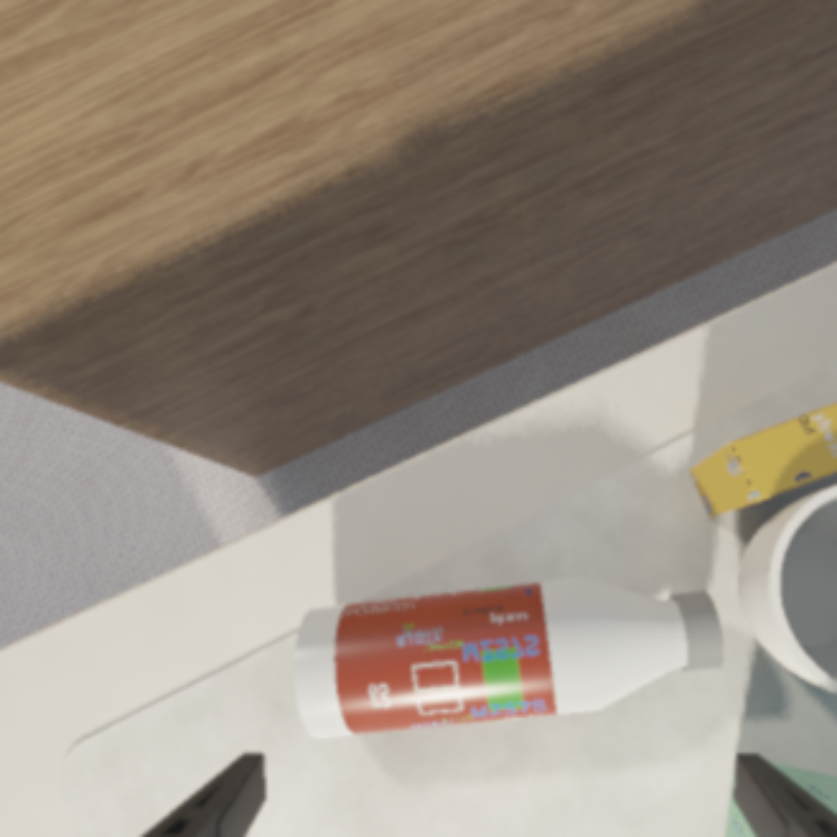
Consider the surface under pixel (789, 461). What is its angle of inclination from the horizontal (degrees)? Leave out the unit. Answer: 0
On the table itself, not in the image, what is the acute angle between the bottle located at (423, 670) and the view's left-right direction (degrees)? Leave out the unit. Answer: 5
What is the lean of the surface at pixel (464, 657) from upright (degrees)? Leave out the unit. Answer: 86
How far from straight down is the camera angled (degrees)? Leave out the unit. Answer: 18
